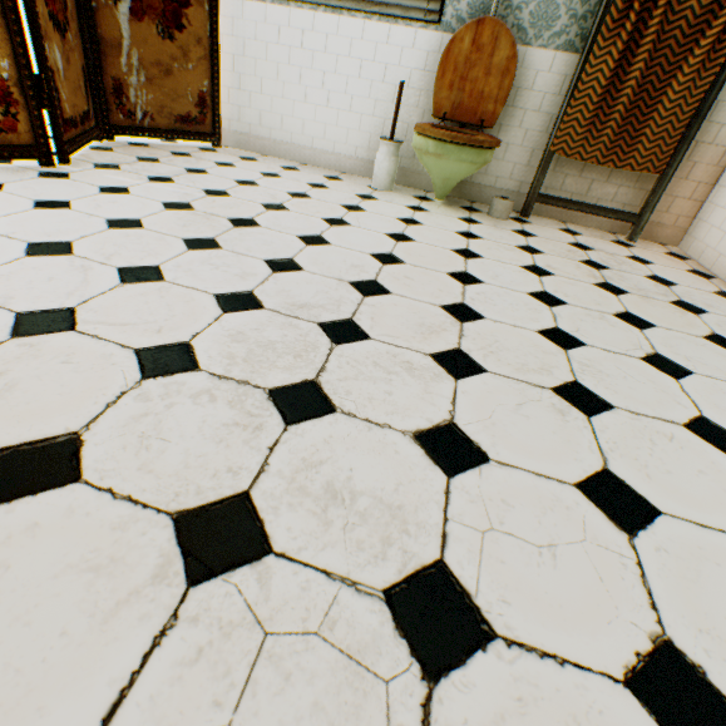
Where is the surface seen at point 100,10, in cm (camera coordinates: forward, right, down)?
(283, -195, -262)

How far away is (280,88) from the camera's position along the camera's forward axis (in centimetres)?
354

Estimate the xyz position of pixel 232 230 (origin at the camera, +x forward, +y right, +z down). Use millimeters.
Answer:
(2056, -686, -699)

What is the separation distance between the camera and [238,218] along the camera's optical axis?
7.27 feet

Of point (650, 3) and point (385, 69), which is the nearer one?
point (650, 3)

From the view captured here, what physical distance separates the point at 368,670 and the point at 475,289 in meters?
1.66

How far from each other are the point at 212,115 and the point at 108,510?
3.98 meters

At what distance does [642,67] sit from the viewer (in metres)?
2.76

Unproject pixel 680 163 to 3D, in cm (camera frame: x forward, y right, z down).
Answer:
(319, 250, -158)

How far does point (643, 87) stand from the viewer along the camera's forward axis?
9.30ft

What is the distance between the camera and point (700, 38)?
2623 mm

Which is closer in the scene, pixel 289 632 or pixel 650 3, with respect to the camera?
pixel 289 632

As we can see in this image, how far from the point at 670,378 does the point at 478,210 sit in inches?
91.6

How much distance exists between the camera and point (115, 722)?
0.53 m

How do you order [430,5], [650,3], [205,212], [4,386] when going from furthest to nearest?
1. [430,5]
2. [650,3]
3. [205,212]
4. [4,386]

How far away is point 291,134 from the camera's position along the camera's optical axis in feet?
12.2

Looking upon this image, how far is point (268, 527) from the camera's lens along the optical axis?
0.79 m

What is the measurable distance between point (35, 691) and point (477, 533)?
75 cm

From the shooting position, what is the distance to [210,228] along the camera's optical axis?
2.02 meters

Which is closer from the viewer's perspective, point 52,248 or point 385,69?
point 52,248

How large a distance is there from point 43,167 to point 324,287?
2138 mm

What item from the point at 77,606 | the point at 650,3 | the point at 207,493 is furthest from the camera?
the point at 650,3

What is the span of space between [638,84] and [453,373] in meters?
2.99
